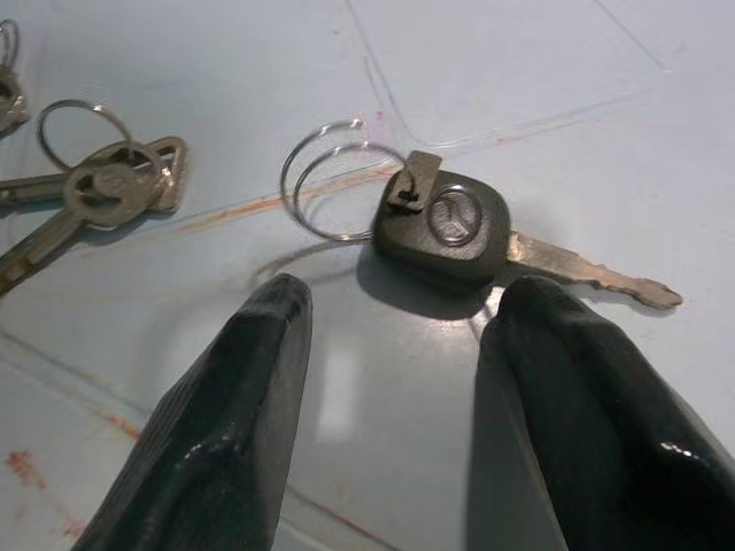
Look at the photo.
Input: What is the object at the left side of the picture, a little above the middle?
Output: It is a bunch of metal keys on a ring.
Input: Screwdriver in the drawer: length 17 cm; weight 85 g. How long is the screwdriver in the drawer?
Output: The screwdriver is 17 cm long.
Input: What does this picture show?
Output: Two dark gripper fingers are reaching toward a key with a black head on a pale, scuffed surface, with more metal keys to the left.
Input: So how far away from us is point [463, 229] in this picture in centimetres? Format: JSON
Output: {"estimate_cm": 10.3}
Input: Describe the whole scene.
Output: Several keys lie on a pale surface marked with lines and reddish-brown stains. One has a dark head with a round emblem and a metal ring, and plain metal keys sit off to the left. Two shiny dark gripper fingers come in from the bottom of the view.
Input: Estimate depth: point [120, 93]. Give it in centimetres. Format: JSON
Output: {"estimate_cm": 13.7}
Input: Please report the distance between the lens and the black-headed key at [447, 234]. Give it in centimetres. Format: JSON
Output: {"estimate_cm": 10.2}
